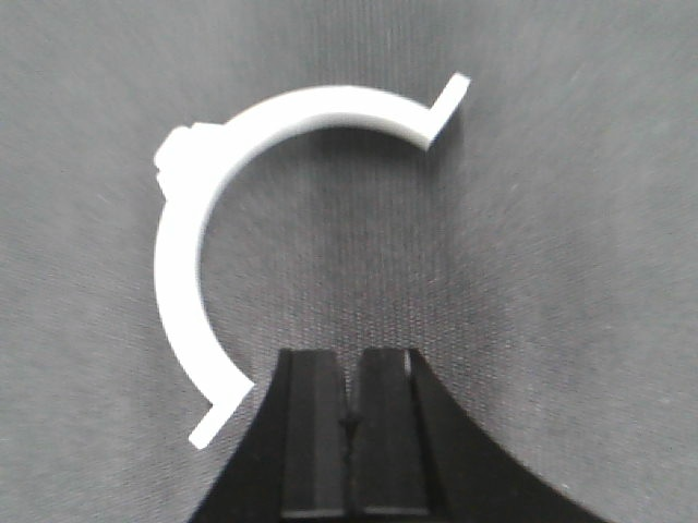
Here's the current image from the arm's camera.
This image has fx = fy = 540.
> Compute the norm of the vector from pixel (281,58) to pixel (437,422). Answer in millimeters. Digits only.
162
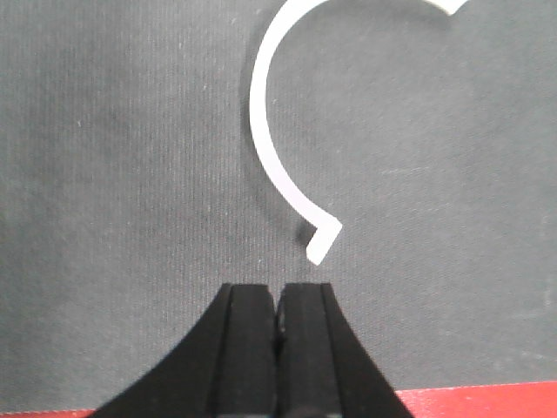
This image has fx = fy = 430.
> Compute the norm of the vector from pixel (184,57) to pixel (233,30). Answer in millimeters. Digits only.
33
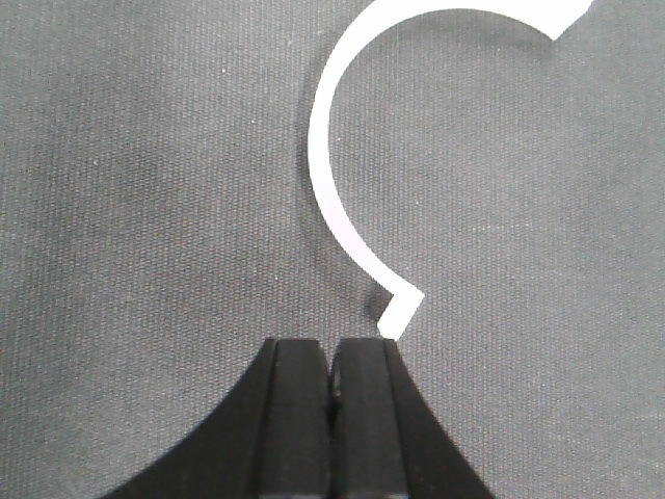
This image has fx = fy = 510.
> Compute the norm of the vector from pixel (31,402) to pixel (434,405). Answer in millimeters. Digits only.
174
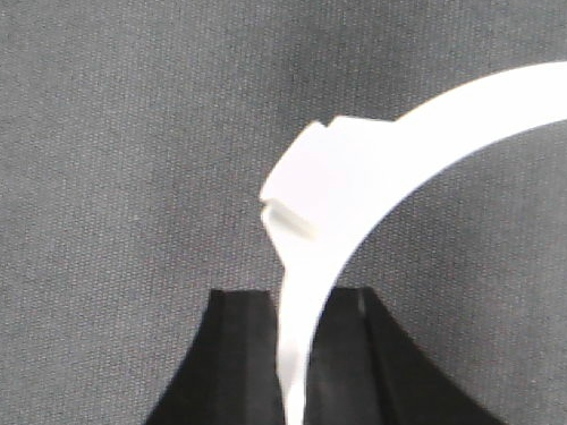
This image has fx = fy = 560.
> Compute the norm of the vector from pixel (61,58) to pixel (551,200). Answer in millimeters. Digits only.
231
